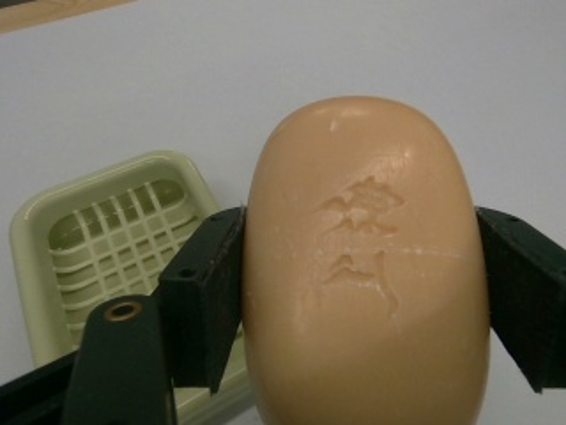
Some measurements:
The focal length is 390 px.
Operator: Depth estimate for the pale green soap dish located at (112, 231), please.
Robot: Roughly 196 millimeters from the viewpoint.
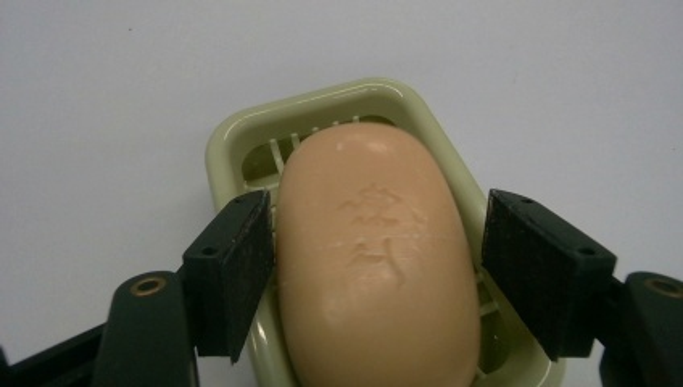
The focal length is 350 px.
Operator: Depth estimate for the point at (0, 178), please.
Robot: Roughly 151 millimeters from the viewpoint.
